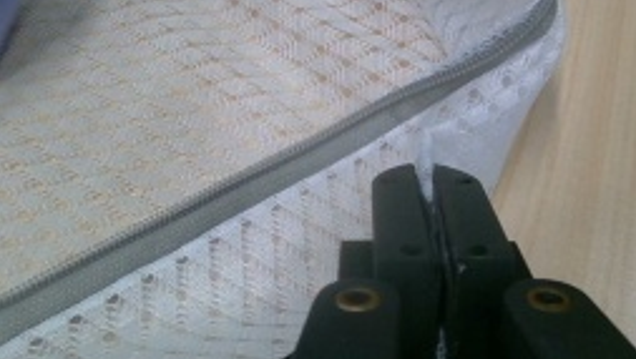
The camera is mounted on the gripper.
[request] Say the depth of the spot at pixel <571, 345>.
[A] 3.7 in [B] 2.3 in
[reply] [B]
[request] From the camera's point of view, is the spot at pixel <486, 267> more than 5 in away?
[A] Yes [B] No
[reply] [B]
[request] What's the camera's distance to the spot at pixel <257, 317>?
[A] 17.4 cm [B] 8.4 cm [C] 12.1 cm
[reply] [C]
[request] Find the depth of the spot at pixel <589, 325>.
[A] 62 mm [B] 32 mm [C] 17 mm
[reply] [A]
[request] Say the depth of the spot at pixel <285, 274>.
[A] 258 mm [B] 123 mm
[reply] [B]
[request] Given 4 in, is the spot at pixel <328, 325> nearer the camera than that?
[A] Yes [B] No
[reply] [A]
